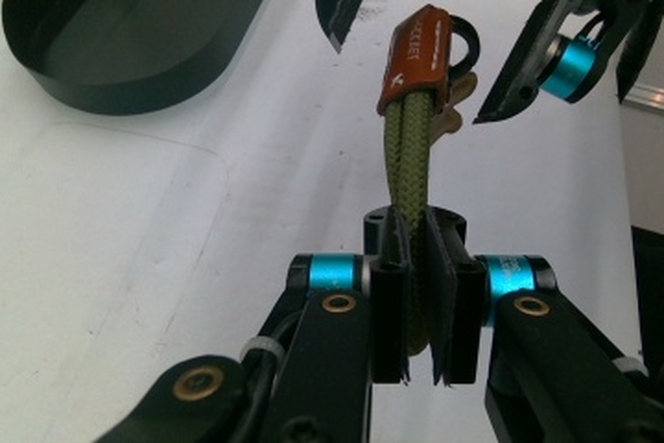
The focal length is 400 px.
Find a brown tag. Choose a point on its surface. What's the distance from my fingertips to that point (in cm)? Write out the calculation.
Where the fingertips would meet: pixel (406, 248), depth: about 11.4 cm
Brown tag: pixel (417, 69), depth: about 9.6 cm
Ahead = object depth - fingertip depth = 9.6 - 11.4 = -1.8 cm
Right of the fingertips: about 0.1 cm
Down from the fingertips: about -4.4 cm
Total distance = sqrt(ahead^2 + right^2 + down^2) = sqrt((-1.8)^2 + 0.1^2 + (-4.4)^2) = 4.8 cm
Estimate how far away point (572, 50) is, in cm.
14.7
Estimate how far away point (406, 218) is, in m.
0.093
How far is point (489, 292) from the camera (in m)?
0.077
